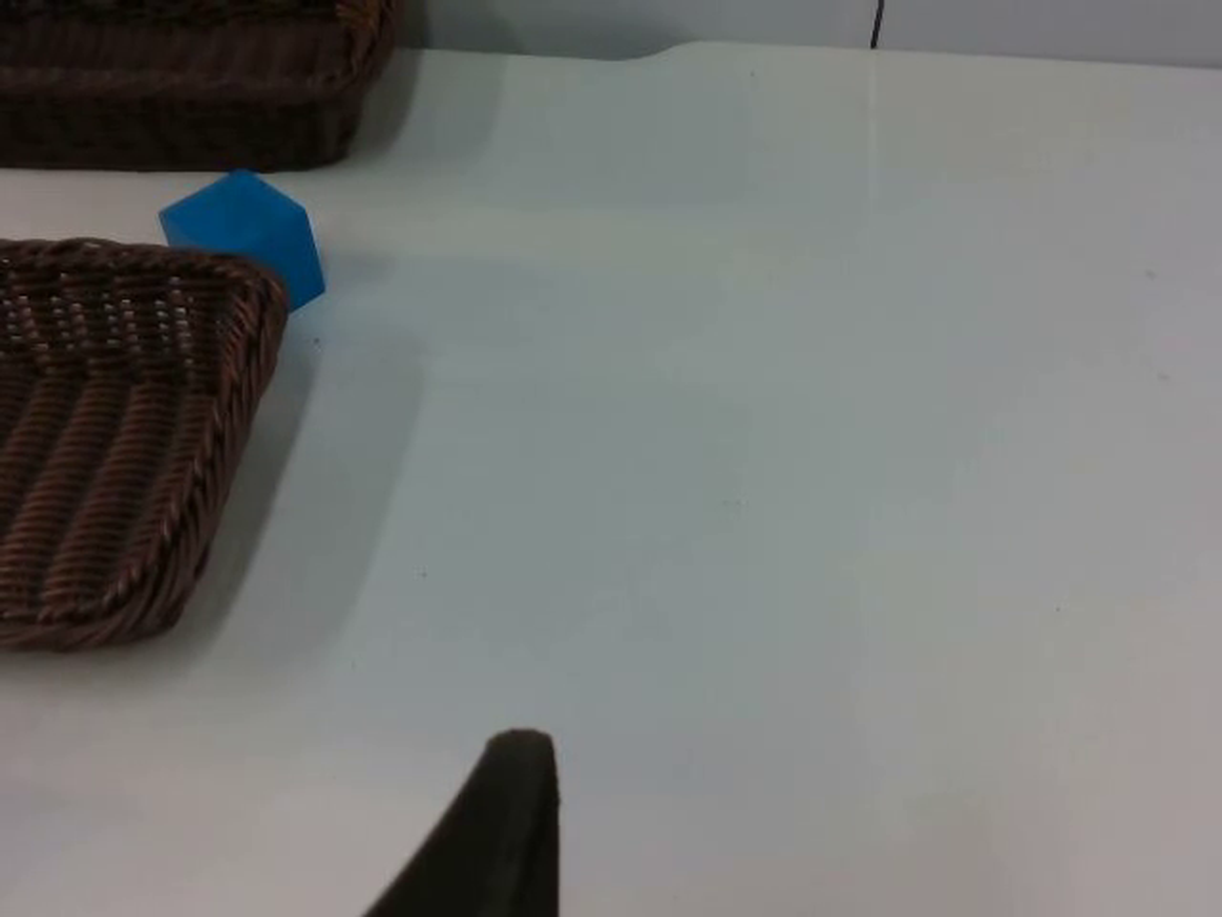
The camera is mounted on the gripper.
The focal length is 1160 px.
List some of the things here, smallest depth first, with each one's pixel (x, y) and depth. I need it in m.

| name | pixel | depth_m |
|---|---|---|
| brown wicker basket | [132, 379] | 0.524 |
| blue block | [239, 213] | 0.545 |
| brown wicker basket | [126, 85] | 0.582 |

